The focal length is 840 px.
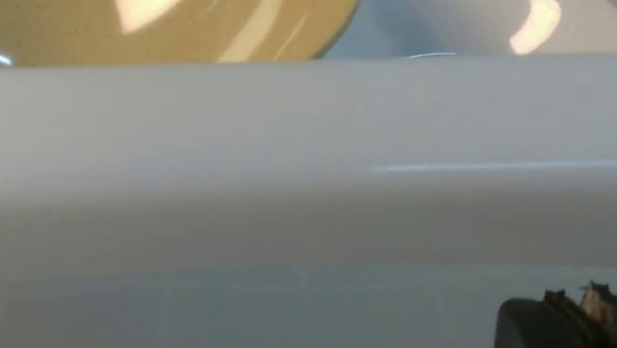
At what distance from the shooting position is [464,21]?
0.383 m

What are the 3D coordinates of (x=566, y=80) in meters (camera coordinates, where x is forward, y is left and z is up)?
(0.142, -0.042, 0.015)

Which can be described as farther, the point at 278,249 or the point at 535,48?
the point at 535,48

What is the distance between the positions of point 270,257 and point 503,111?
43 mm

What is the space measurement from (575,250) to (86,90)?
0.082 metres

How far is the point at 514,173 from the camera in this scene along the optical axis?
128mm

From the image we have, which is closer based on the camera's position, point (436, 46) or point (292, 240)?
point (292, 240)

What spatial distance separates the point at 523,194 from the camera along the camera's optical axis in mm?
129

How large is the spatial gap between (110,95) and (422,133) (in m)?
0.049

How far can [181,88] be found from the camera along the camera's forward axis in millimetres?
135

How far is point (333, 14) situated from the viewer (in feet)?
0.895

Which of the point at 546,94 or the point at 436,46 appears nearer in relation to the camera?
the point at 546,94

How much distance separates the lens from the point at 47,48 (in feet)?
1.160

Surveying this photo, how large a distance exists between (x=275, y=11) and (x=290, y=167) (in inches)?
8.27

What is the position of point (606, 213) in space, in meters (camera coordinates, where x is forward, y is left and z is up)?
(0.133, -0.045, -0.006)

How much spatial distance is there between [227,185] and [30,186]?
2.9cm

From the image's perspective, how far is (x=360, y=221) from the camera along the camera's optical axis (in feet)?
0.424

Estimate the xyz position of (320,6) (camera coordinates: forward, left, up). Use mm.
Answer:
(293, -4, 58)

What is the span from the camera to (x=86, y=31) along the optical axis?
360 mm

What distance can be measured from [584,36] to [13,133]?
11.08 inches

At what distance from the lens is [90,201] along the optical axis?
12.2cm
